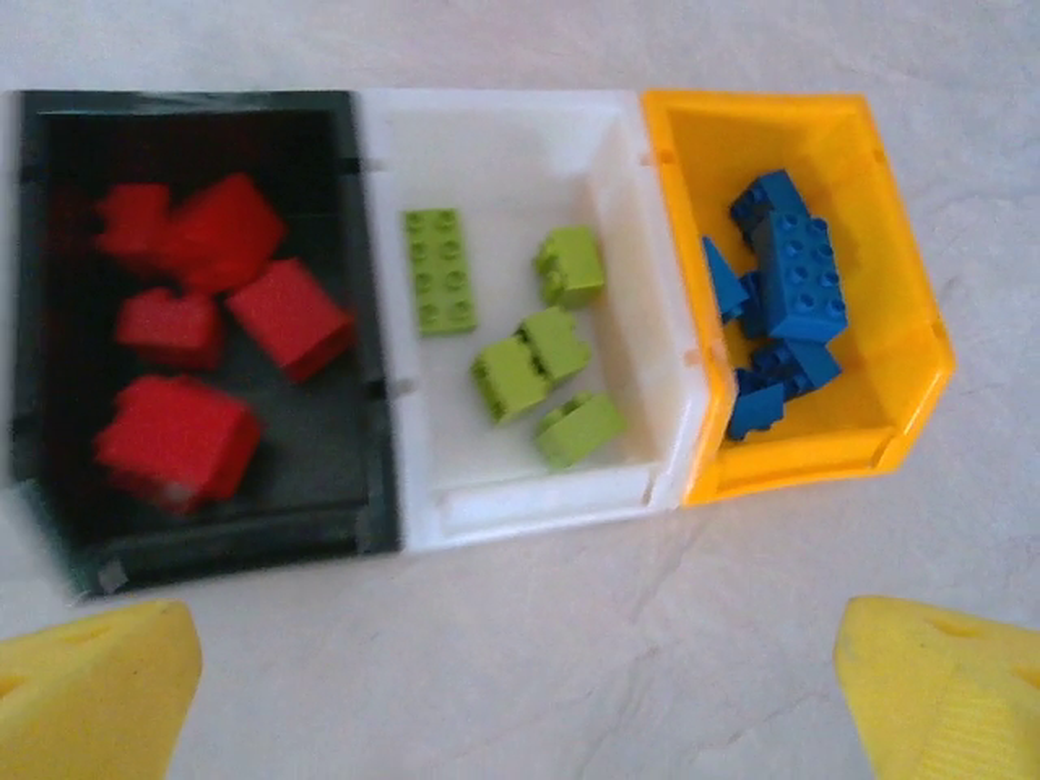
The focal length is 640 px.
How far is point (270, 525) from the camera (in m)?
0.238
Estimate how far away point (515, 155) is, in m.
0.295
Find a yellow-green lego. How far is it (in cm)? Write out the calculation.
Location: (569, 264)
Endpoints: (560, 227), (578, 308)
Span in the image = sqrt((578 - 560)**2 + (308 - 227)**2) = 83 px
Physical span ~ 4.0 cm
Distance from the camera = focal length * physical span / span in the image = 640 * 4.0 / 83 = 30.8 cm
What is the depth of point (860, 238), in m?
0.309
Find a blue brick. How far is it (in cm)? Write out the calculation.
Location: (800, 364)
Endpoints: (758, 380), (830, 352)
Span in the image = sqrt((830 - 758)**2 + (380 - 352)**2) = 77 px
Physical span ~ 3.8 cm
Distance from the camera = focal length * physical span / span in the image = 640 * 3.8 / 77 = 31.6 cm
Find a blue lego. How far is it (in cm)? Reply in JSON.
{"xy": [803, 304], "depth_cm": 30.0}
